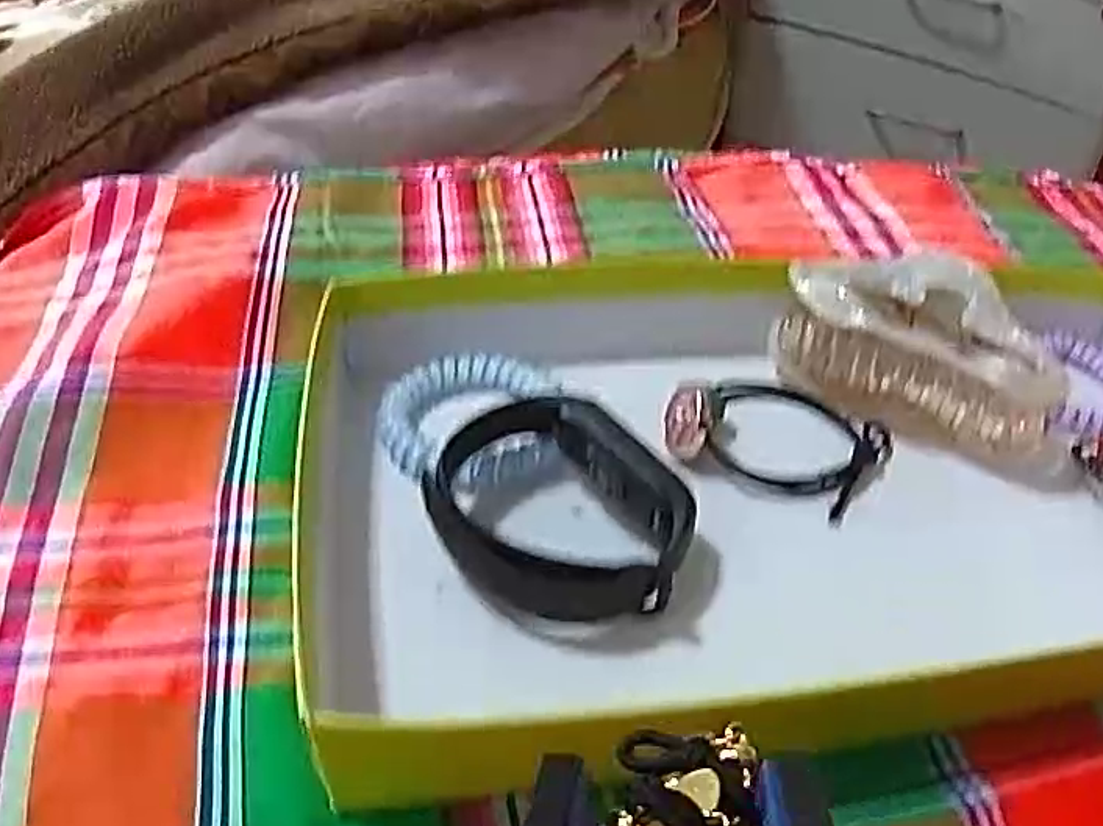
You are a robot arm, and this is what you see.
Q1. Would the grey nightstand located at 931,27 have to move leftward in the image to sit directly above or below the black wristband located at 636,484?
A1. Yes.

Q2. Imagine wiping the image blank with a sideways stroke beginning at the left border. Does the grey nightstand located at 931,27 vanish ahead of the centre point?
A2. No.

